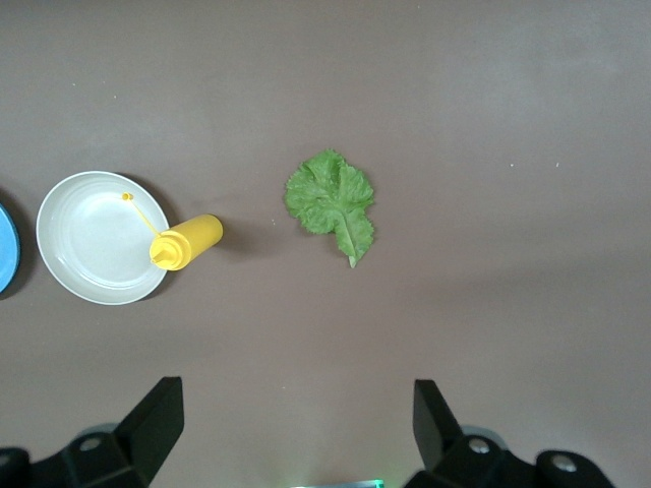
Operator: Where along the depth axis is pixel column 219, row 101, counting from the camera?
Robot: Approximately 55.0 centimetres
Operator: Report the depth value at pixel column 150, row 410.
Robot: Approximately 12.3 centimetres
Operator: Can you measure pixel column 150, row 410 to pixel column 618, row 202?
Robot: Approximately 66.4 centimetres
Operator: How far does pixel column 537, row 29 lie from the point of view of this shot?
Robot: Approximately 52.2 centimetres
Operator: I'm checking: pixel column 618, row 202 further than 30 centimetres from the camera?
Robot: Yes
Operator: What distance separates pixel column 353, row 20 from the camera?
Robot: Approximately 52.5 centimetres
